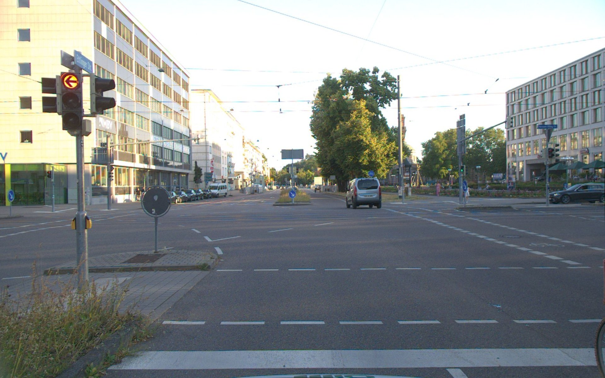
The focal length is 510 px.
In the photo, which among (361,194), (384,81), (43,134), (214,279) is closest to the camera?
(214,279)

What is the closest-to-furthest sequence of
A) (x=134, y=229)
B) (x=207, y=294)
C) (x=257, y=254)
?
(x=207, y=294), (x=257, y=254), (x=134, y=229)

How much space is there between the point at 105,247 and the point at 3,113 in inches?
1840

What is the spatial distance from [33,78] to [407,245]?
50793 millimetres

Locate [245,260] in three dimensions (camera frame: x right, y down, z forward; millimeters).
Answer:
(-1340, 1533, 10992)

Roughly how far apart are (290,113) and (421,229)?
14.4 meters

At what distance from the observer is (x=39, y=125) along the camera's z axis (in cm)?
5236

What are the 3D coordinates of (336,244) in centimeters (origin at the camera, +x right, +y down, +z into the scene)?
(77, 152, 1382)

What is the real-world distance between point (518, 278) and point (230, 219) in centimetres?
1699

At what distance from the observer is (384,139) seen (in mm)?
60759

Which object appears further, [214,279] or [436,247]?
[436,247]

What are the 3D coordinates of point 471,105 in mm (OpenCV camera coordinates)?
(8532, -3986, 26390)

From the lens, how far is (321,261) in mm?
10833

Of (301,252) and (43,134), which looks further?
(43,134)

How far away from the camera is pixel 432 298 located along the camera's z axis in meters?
7.18

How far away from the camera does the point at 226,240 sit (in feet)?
49.0

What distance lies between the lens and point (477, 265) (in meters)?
10.3

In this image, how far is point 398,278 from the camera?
8.74 m

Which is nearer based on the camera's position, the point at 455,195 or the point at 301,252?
the point at 301,252

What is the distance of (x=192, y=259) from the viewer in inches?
408

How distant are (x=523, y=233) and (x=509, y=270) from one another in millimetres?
7100

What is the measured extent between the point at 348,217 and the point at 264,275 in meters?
14.8

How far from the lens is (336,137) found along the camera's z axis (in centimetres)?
6378
